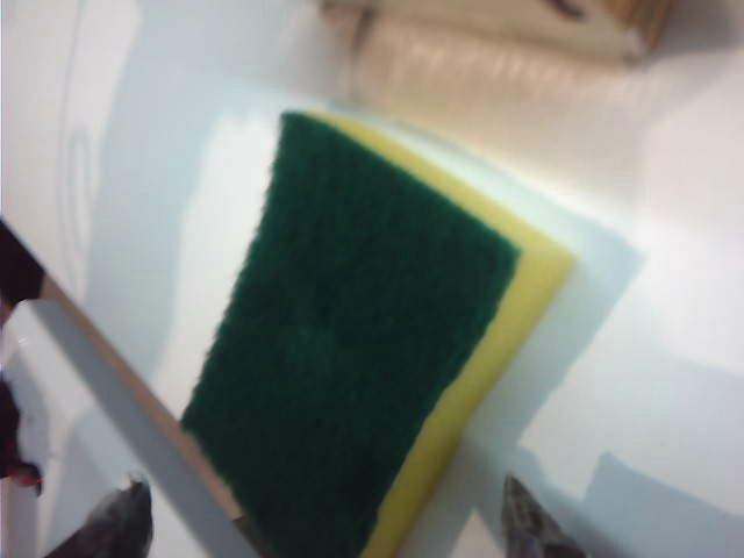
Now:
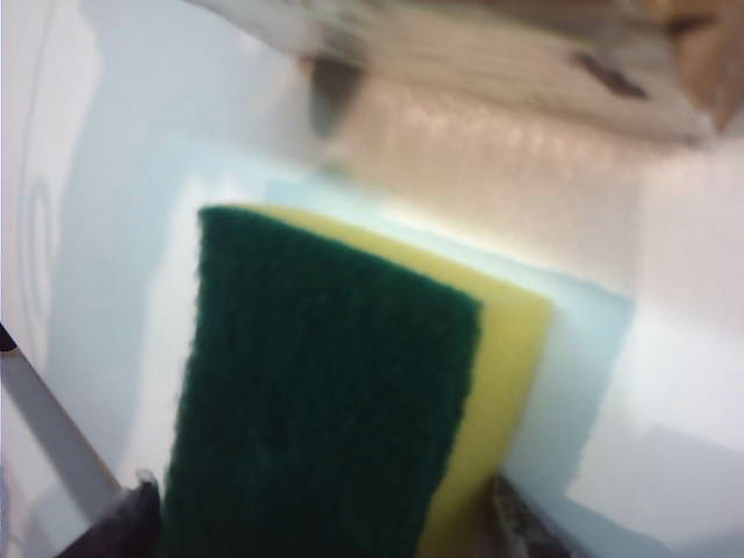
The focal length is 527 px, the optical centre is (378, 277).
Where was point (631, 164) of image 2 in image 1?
[587, 84]
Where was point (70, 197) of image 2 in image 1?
[109, 137]
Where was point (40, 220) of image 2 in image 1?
[80, 161]
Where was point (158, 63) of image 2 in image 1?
[193, 12]
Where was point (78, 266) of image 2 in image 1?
[117, 201]
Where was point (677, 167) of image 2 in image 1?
[621, 86]
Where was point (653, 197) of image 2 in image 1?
[603, 110]
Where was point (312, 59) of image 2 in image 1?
[335, 5]
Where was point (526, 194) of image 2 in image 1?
[505, 114]
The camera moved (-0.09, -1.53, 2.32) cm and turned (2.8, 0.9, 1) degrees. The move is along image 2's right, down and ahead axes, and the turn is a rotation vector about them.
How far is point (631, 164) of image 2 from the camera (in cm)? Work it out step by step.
Match in image 1: (587, 84)
Lens distortion: small
With the camera's turn undone = (587, 84) rotated by (-2.8, -0.9, -1) degrees = (571, 110)
Parallax in x = 571 - 631 = -60 px
Pixels from centre = 571 - 378 = 193 px
Depth = (focal length * move right - pixels from centre * move ahead) / parallax = (527 * (-0.09) - 193 * 2.32) / (-60) = (-47.43 - 447.76) / (-60) = -495.19 / (-60) = 8.3 cm
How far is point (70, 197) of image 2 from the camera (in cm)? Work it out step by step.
Match in image 1: (109, 137)
Lens distortion: small
With the camera's turn undone = (109, 137) rotated by (-2.8, -0.9, -1) degrees = (99, 168)
Parallax in x = 99 - 70 = 29 px
Pixels from centre = 99 - 378 = -279 px
Depth = (focal length * move right - pixels from centre * move ahead) / parallax = (527 * (-0.09) - (-279) * 2.32) / 29 = (-47.43 - (-647.28)) / 29 = 599.85 / 29 = 20.7 cm
